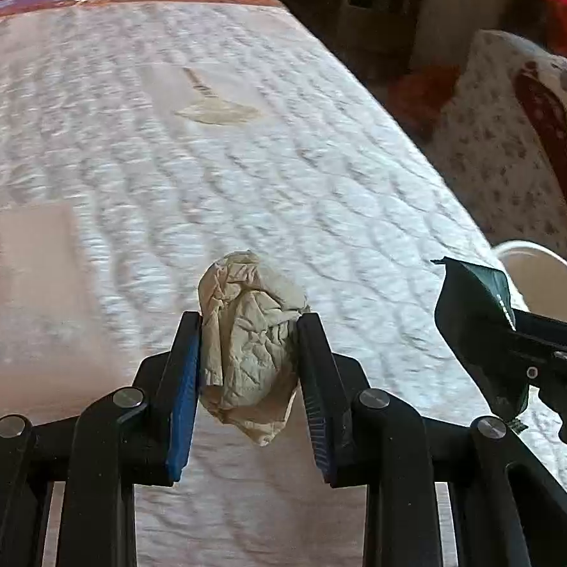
<question>Given the crumpled beige paper wad, is the flat brownish scrap down or up from it in the picture?
A: down
B: up</question>
<answer>B</answer>
<question>Is the crumpled beige paper wad too wide to go between the gripper's fingers at their full opening of 0.013 m?
A: Yes
B: No</question>
<answer>A</answer>
<question>Which way, closer to the camera or farther from it, must the crumpled beige paper wad be carried to arrive at the flat brownish scrap?
A: farther
B: closer</question>
<answer>A</answer>
